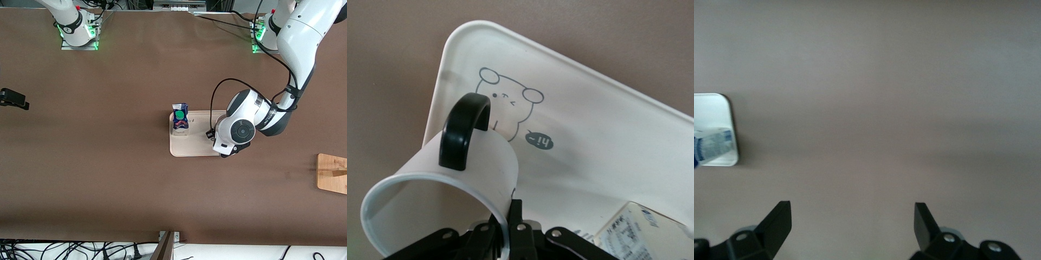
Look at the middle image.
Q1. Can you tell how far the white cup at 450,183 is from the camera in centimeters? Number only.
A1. 11.2

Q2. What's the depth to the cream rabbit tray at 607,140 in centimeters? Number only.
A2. 19.1

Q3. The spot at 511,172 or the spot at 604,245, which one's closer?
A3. spot at 511,172

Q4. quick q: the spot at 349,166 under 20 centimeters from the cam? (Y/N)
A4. N

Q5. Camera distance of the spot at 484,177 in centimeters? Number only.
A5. 12.6

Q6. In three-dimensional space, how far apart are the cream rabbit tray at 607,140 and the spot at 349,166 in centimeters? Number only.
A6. 29.1

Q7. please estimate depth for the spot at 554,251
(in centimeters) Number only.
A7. 10.4

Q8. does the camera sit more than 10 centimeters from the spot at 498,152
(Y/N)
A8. Y

